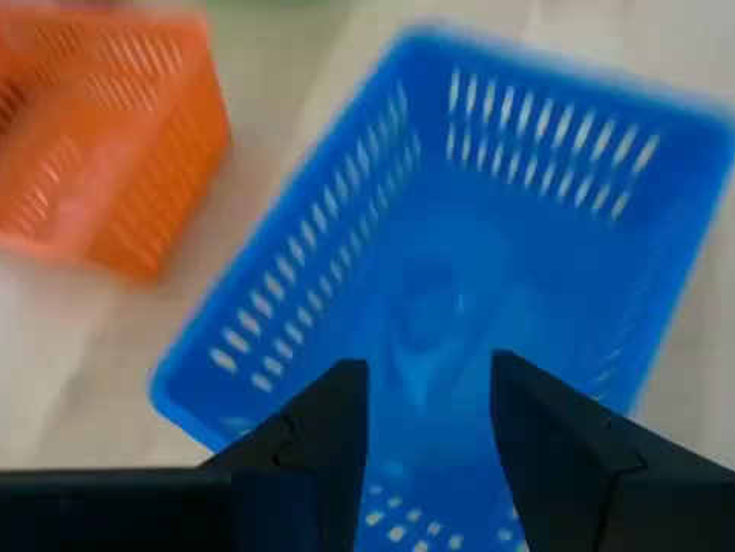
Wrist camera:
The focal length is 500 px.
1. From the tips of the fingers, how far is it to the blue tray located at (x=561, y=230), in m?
The gap is 0.113 m.
